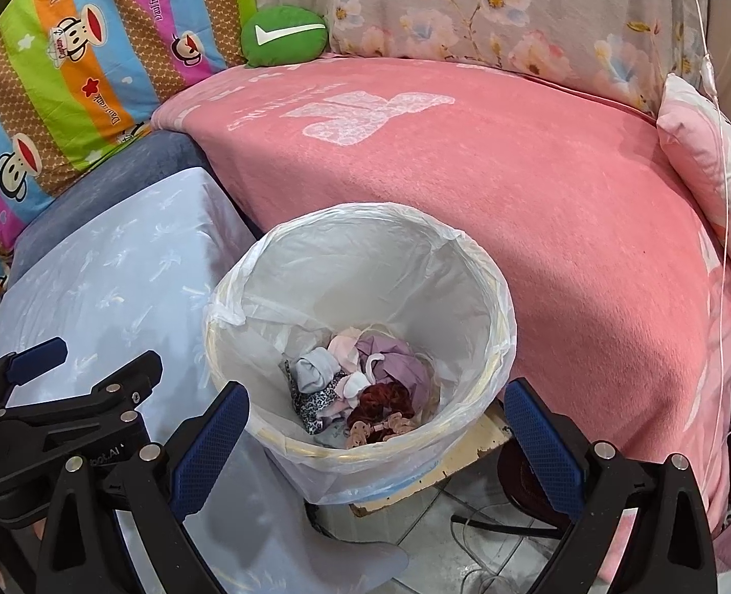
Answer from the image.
Okay, the white tick near (284, 35) versus the white-lined bin near (362, 348): which one's closer to the camera? Answer: The white-lined bin.
what's the gap in depth from the spot at (210, 436) to the spot at (481, 170)
Give it in mm. Answer: 233 millimetres.
What distance separates the spot at (418, 310) from the camera (mm)? Answer: 387 millimetres.
depth of the spot at (552, 56) relative to the spot at (257, 327), how much more
Give it in mm. Answer: 211 millimetres.
Tell me the distance from the viewpoint to the spot at (313, 423). Give it in mm. Answer: 369 millimetres.
Can you estimate how far the white tick near (284, 35) is from the white-lined bin near (362, 348) (mm)? Answer: 1200 millimetres.
Distance between the spot at (257, 327) and the spot at (552, 56) please
Give it in mm. Answer: 882 millimetres.
